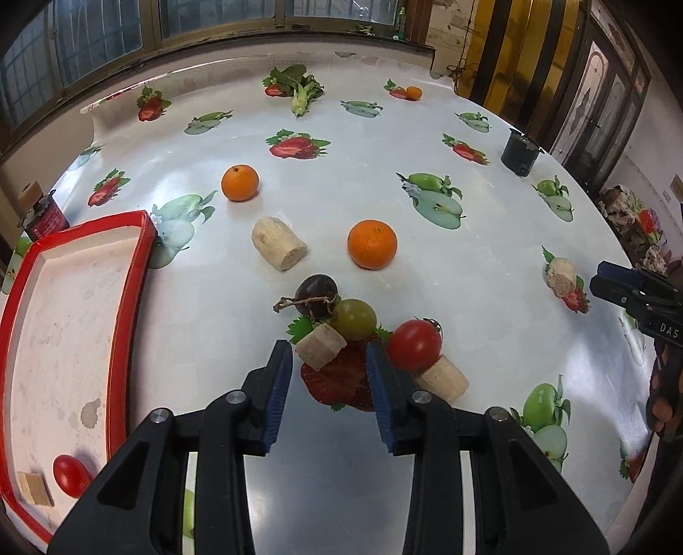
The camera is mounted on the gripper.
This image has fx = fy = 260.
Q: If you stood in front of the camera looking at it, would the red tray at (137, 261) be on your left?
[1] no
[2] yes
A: 1
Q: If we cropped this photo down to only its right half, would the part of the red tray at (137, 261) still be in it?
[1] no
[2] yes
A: 1
